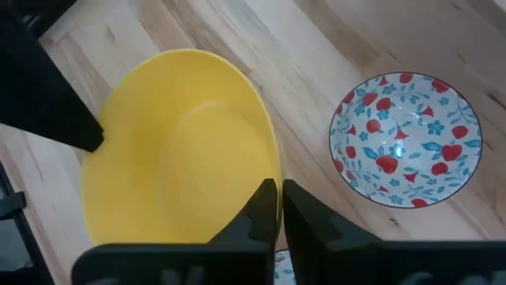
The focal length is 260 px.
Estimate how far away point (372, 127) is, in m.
0.269
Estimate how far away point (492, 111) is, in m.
0.254
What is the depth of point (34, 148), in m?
0.396
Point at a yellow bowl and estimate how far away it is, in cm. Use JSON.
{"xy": [185, 158], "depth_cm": 15.8}
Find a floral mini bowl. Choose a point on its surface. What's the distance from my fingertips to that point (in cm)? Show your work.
Where the fingertips would meet: at (278, 187), depth ≈ 10.9 cm
Floral mini bowl: at (406, 139), depth ≈ 26.0 cm
Ahead = object depth - fingertip depth = 26.0 - 10.9 = 15.1 cm
Right of the fingertips ≈ 14.6 cm
Down from the fingertips ≈ -2.3 cm
Total distance = √(ahead² + right² + down²) = √(15.1² + 14.6² + (-2.3)²) = 21.1 cm
